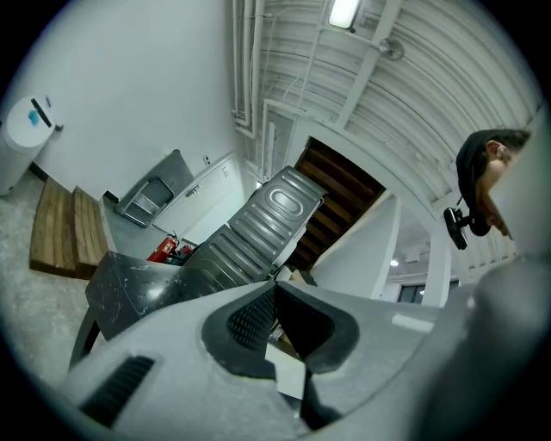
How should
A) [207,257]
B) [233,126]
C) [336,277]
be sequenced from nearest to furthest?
[207,257] → [336,277] → [233,126]

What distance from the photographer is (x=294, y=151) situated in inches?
74.25

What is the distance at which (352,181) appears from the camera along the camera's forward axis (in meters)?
1.67

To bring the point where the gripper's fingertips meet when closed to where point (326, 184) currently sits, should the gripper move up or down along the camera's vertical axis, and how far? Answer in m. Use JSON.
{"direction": "up", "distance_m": 0.540}

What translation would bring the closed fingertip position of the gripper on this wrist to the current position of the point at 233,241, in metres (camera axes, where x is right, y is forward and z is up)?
(-0.318, 0.810, -0.129)

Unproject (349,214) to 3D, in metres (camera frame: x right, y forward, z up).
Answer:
(1.211, 1.957, 0.047)

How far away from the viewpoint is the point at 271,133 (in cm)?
183.9

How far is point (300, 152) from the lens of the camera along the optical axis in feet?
6.01

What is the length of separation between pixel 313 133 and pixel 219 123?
57.58 inches

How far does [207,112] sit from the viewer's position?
54.80 inches

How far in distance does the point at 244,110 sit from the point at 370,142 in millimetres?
1871

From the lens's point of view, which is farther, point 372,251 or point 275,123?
point 275,123

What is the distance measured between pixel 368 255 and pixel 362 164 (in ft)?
3.56

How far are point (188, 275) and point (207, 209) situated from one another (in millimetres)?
2735

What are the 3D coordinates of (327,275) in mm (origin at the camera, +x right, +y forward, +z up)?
(801, 1837, -906)

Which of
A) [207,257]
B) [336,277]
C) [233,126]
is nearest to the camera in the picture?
[207,257]

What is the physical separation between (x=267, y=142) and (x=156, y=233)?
2.58 metres

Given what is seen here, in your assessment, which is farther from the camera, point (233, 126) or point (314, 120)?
point (233, 126)

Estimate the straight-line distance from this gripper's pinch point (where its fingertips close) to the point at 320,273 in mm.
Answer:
2350

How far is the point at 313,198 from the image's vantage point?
1156mm

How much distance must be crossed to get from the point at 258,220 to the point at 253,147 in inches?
81.96

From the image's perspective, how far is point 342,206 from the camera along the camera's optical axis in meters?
1.96

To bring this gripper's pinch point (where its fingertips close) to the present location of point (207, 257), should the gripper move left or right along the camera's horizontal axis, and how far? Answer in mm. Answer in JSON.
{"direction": "left", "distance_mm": 493}

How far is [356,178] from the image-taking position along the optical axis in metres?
1.62

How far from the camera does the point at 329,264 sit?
2.06m

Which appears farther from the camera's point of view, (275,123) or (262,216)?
(275,123)

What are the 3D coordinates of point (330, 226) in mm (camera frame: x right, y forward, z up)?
(921, 2104, -171)
